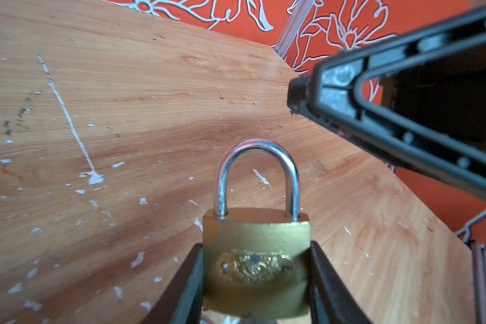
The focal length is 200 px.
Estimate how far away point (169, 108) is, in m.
0.268
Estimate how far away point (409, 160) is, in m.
0.064
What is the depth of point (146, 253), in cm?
15.4
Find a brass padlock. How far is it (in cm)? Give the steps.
Location: (257, 230)
Edge pixels: (203, 229), (310, 229)
Size in pixels = 310 - 203 = 107 px
Physical size ~ 4.6 cm
Depth = focal length * physical size / size in pixels = 200 * 4.6 / 107 = 8.6 cm
